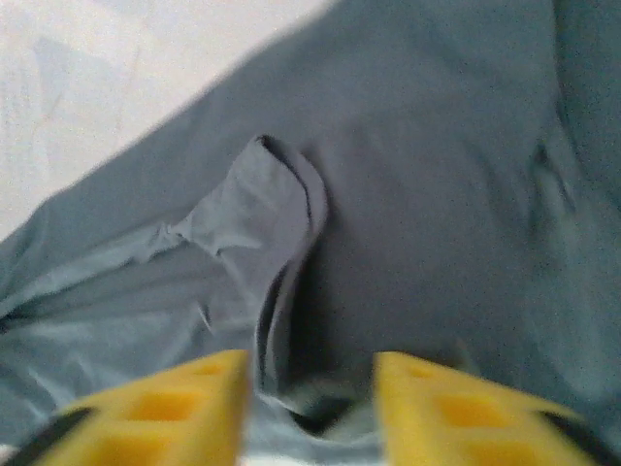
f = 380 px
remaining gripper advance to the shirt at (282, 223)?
Around 13.6 centimeters to go.
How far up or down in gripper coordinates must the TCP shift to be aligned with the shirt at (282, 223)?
It's 2.5 centimeters down.
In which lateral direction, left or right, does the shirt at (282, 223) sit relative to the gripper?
It's left for the shirt at (282, 223).
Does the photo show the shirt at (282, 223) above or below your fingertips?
The shirt at (282, 223) appears above the fingertips in the photo.
